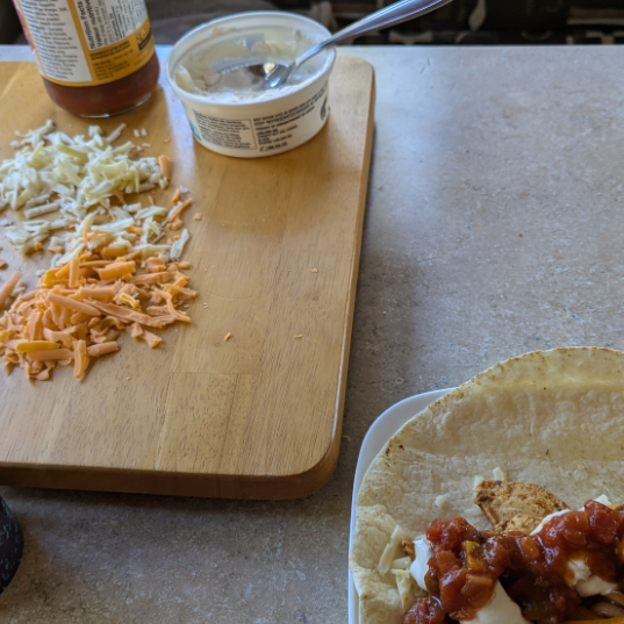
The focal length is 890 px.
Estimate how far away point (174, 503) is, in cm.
43.1
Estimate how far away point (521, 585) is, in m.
0.346
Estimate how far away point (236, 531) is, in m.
0.418
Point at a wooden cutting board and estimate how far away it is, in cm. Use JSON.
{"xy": [137, 387], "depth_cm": 45.3}
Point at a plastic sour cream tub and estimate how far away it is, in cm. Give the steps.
Location: (232, 92)
Endpoints: (167, 79), (329, 84)
Size in pixels = sqrt((329 - 167)**2 + (84 - 79)**2) = 162 px
True size ~ 10.4 cm
Distance = focal length * true size / size in pixels = 890 * 10.4 / 162 = 57.1 cm
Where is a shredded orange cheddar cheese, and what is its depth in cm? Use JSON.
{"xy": [87, 309], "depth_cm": 47.7}
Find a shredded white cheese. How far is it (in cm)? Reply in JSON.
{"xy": [72, 192], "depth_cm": 55.8}
